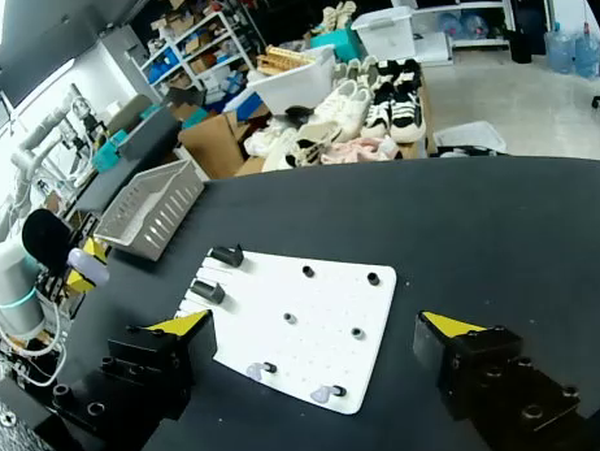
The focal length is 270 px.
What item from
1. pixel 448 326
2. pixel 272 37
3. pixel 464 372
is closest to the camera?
pixel 464 372

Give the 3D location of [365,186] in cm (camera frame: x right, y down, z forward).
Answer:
(9.5, -5.7, 38.8)

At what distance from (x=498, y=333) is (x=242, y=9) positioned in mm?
3766

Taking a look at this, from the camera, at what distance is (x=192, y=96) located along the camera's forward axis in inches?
138.08

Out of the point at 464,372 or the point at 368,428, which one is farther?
the point at 368,428

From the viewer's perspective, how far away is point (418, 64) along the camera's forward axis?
96.0 centimetres

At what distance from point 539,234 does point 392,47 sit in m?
1.246

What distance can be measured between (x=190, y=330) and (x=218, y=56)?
413.3 cm

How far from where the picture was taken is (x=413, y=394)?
0.195m

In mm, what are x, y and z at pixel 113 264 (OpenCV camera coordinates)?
(-513, 111, 623)

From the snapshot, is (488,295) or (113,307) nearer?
(488,295)

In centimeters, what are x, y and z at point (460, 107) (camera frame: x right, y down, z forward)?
(114.0, -84.3, 158.5)

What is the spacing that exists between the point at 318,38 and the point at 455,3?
6.015 feet

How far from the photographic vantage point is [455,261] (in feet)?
0.836

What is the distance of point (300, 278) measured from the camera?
1.063 ft

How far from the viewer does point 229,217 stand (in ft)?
1.622

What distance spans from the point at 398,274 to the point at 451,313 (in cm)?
7.4

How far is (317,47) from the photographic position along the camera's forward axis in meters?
1.240

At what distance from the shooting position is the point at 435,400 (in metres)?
0.181

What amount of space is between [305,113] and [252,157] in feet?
1.034

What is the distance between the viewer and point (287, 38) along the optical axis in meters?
3.249

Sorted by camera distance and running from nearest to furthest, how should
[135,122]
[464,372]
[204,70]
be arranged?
[464,372] < [135,122] < [204,70]
